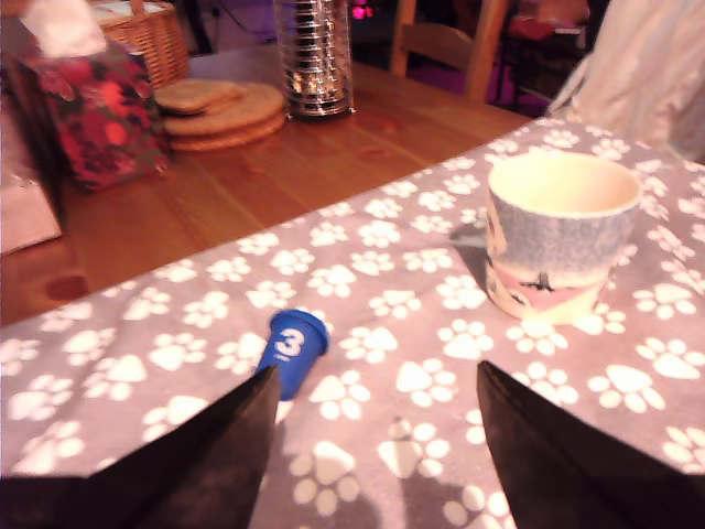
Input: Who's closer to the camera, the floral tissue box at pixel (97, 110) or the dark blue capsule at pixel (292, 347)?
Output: The dark blue capsule.
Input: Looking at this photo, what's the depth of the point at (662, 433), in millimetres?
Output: 235 mm.
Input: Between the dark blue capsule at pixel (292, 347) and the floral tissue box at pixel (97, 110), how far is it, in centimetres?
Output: 35.2 cm.
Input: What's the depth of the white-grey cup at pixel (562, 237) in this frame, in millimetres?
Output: 261 mm.
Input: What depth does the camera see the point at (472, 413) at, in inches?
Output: 9.9 in.
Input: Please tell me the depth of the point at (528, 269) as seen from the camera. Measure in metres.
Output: 0.283 m.
